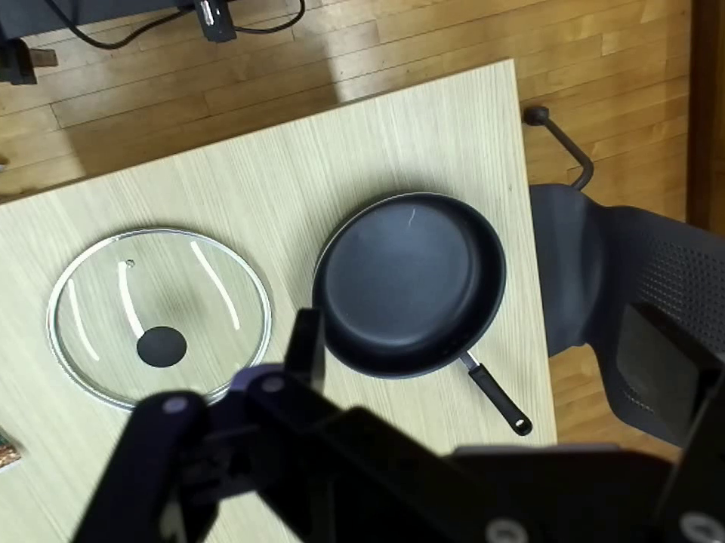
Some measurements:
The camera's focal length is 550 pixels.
### Is the black knob at x=161, y=347 less than 20 inches away from where the picture was taken? Answer yes or no.
no

### Is the surface at x=335, y=118 less than 60 inches away from where the picture was taken? Answer yes or no.
yes

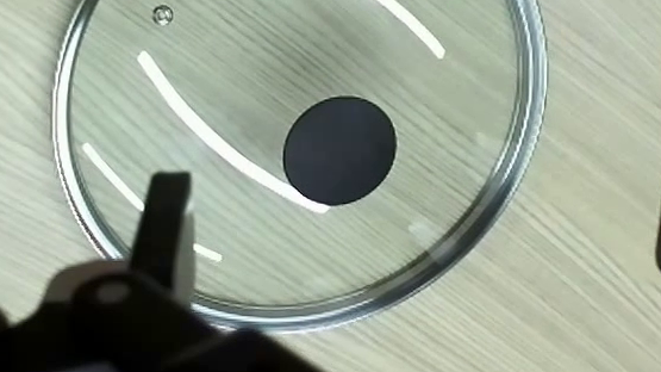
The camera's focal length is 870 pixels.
### Is the surface at x=48, y=222 less than 14 inches away from where the picture was taken? Answer yes or no.
no

### Is the surface at x=19, y=261 less than 29 inches away from where the picture was taken? Answer yes or no.
yes

